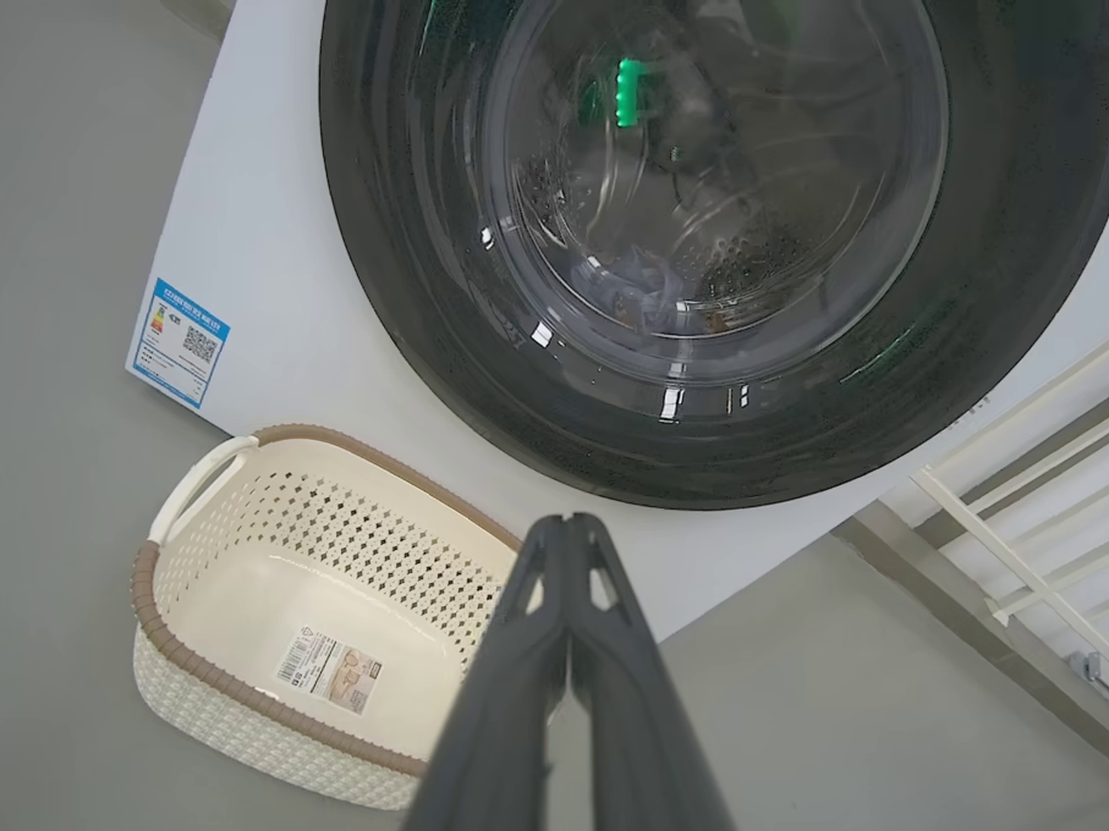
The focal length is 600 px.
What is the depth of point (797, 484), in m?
0.435
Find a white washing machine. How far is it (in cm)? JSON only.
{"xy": [631, 248], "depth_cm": 43.3}
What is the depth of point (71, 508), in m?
0.443
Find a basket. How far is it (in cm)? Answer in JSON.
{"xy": [322, 570], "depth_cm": 53.1}
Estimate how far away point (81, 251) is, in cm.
58.5
